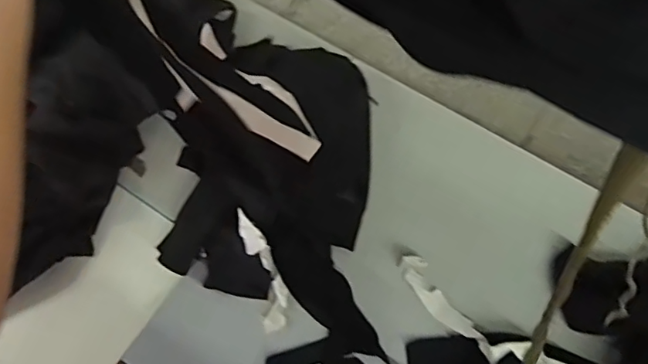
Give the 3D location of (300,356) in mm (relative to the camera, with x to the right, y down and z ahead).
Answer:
(-32, 236, 724)

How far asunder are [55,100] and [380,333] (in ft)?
1.812

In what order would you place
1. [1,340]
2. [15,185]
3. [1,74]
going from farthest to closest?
[1,340] > [15,185] > [1,74]

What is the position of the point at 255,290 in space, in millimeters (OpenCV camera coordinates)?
(-96, 152, 750)

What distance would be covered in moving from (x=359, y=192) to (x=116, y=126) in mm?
378

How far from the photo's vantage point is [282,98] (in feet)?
2.585

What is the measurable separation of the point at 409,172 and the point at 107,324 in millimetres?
485

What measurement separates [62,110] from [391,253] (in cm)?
50.9

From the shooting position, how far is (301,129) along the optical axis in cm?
77.9

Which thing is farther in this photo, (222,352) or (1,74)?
(222,352)

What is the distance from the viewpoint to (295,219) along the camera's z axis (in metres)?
0.762

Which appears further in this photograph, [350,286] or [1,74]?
[350,286]

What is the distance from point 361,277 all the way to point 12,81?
57.4cm

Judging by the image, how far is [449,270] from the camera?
76.7 centimetres

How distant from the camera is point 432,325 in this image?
29.36 inches

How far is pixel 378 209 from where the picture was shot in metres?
0.809

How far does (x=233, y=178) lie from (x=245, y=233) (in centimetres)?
7.7

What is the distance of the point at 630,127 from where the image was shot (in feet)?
0.540

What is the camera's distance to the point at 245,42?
92.1 centimetres

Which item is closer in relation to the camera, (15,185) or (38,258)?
(15,185)

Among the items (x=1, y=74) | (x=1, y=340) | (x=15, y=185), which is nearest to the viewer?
(x=1, y=74)

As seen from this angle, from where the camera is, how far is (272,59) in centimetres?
86.3

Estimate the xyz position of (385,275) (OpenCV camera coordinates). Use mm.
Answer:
(87, 132, 772)
